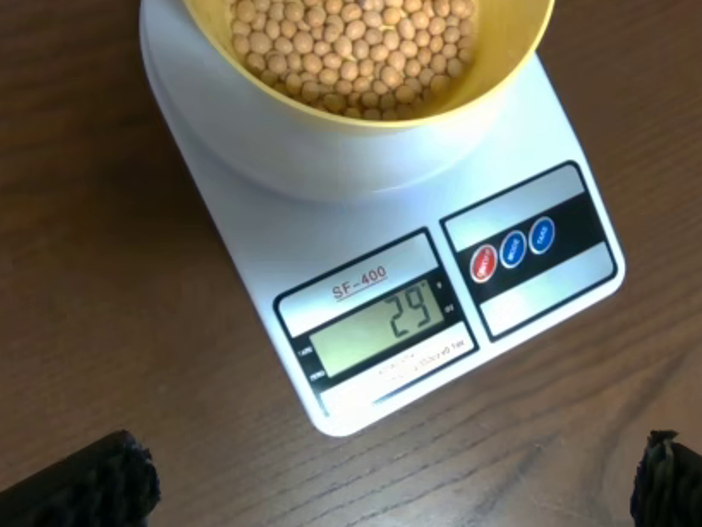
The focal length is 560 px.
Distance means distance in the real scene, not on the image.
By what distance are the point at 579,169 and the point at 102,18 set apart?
212mm

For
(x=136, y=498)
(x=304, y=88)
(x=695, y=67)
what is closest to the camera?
(x=136, y=498)

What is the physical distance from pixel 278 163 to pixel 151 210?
65mm

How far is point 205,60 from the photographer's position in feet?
0.67

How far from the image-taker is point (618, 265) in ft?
0.78

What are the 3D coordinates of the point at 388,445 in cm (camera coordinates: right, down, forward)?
(1.6, 7.8, 23.6)

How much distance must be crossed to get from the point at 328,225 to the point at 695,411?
0.646ft

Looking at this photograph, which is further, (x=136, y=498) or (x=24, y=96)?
(x=24, y=96)

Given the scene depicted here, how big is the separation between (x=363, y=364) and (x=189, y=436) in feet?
0.25

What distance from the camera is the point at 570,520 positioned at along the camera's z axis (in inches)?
9.45

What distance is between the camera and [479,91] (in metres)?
0.18

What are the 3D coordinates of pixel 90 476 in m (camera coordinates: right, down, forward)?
(-0.040, 0.033, 0.089)

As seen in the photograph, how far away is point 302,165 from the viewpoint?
205 millimetres

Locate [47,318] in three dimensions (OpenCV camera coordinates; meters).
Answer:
(-0.118, 0.022, 0.228)

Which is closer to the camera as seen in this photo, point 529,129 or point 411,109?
point 411,109

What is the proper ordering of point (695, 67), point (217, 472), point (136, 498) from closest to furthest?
point (136, 498) < point (217, 472) < point (695, 67)

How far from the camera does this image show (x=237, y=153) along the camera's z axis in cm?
20.6

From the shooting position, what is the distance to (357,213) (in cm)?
22.1

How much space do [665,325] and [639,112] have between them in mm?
106

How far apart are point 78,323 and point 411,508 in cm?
15.6

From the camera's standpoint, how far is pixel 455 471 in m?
0.24

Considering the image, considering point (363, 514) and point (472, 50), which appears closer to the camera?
point (472, 50)

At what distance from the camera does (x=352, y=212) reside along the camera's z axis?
8.70 inches
